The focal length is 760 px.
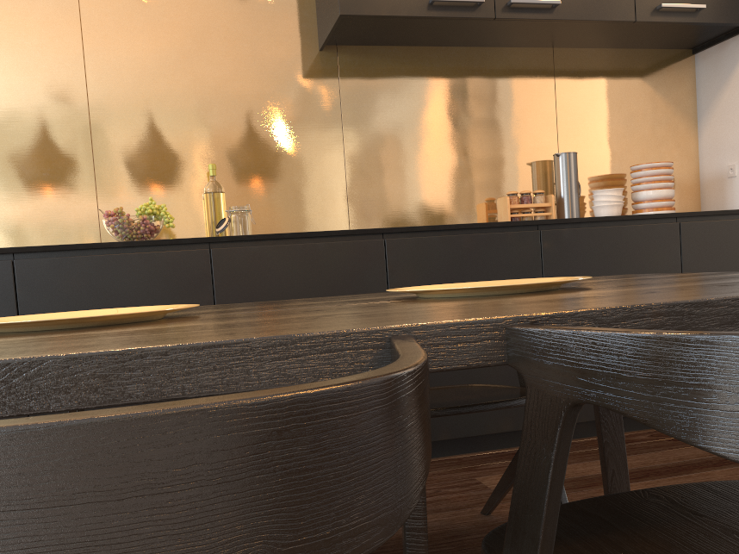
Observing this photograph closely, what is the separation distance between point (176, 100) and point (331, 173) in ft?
2.39

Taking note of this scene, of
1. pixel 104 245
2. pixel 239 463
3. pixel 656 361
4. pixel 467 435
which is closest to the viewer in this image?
pixel 239 463

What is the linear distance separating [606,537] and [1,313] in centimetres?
223

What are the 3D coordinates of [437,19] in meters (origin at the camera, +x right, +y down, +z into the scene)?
(0.28, -1.04, 3.14)

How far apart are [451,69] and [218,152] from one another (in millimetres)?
1160

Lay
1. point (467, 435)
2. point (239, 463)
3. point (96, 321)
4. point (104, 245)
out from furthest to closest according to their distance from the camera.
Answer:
point (467, 435)
point (104, 245)
point (96, 321)
point (239, 463)

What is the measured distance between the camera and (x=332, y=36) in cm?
337

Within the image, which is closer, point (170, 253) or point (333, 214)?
point (170, 253)

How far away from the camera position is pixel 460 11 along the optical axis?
3.14 m

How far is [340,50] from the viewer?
138 inches

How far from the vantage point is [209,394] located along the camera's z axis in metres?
0.65

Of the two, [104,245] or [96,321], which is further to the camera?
[104,245]

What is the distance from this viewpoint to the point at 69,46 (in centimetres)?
324

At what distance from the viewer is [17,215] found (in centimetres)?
318

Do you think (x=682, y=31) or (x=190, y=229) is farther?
(x=682, y=31)

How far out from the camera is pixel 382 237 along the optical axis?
2.85 m

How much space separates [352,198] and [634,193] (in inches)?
53.0

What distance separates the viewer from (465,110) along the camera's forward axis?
12.0ft

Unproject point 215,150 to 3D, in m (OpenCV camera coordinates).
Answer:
(-0.67, -0.55, 3.37)

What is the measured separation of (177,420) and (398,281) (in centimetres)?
247

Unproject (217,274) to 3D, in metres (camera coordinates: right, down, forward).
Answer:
(-0.53, -0.01, 2.68)

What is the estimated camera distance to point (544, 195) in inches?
147

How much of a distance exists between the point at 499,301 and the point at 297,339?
0.39m
